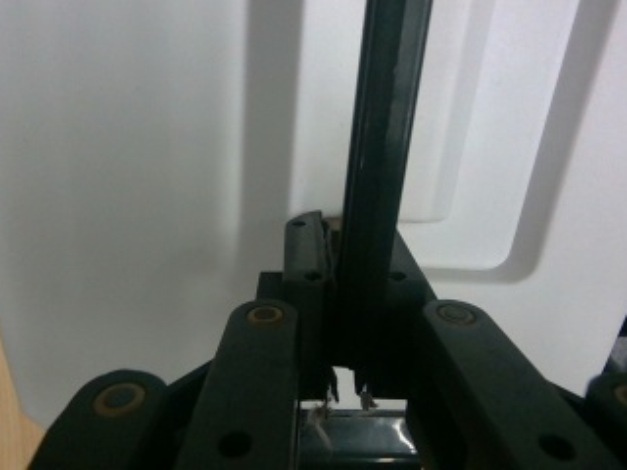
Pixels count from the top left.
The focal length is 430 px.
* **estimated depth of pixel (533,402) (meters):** 0.056
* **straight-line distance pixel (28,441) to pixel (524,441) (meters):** 0.362
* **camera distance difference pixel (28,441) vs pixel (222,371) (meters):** 0.237
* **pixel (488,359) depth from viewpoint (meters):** 0.065
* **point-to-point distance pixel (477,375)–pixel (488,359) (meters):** 0.005
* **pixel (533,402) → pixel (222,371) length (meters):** 0.042
